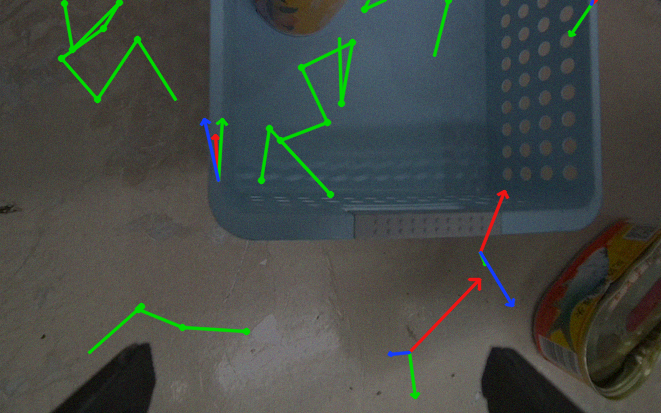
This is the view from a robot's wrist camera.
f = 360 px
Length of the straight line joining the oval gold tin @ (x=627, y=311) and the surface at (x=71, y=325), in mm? 366
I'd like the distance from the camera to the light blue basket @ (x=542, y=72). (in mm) 233
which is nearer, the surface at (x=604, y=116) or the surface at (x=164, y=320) surface at (x=164, y=320)
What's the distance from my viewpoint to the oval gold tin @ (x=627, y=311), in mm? 268
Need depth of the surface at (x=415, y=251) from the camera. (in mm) 270
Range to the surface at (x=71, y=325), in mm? 218
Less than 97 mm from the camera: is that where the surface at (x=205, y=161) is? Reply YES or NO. NO
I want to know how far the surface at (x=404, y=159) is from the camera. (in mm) 260
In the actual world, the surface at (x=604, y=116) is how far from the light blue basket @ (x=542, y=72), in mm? 119
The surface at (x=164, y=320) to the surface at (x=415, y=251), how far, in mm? 172
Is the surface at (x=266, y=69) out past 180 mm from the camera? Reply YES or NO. YES
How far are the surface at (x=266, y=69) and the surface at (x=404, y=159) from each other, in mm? 114
